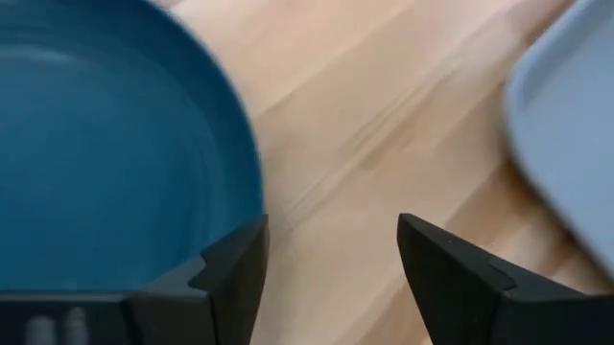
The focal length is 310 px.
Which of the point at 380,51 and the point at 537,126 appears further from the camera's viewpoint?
the point at 537,126

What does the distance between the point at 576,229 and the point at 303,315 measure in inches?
7.95

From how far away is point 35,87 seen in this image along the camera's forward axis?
0.560ft

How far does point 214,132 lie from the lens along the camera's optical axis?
0.184 m

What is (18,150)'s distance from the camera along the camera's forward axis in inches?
6.46

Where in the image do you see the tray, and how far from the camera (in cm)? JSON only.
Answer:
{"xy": [574, 120], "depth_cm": 26.2}

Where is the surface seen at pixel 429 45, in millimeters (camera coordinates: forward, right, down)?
(239, 93, -100)

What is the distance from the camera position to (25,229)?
159 mm

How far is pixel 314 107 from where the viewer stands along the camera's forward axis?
0.683ft

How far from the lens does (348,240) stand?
0.200 m

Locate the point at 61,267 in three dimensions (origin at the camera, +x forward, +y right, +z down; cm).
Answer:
(16.0, -12.9, 4.9)

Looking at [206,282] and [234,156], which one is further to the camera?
[234,156]

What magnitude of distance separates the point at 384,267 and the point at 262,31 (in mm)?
177

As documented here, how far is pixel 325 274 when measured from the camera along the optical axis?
0.193m

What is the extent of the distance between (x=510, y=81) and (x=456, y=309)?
0.213 meters

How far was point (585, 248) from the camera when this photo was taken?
0.236 meters

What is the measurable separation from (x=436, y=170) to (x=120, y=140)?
206 mm

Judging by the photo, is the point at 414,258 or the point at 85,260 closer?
the point at 414,258
